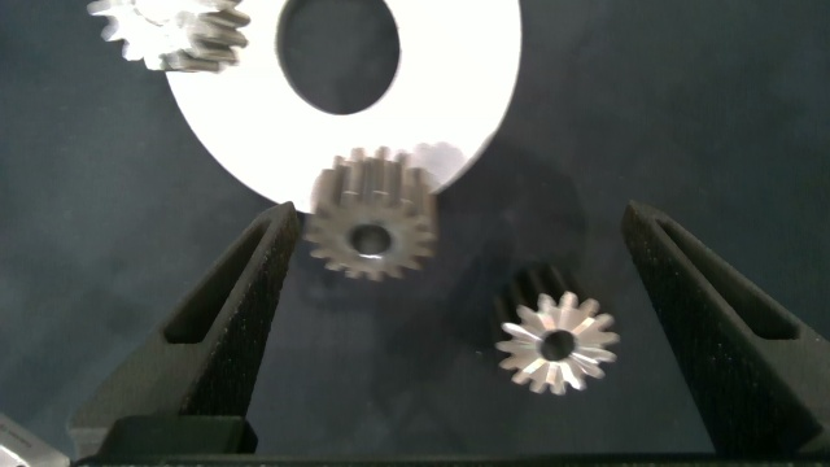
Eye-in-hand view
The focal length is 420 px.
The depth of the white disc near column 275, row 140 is 17.0 cm.
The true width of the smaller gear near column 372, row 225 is 4.0 cm.
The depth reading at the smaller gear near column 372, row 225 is 14.2 cm.
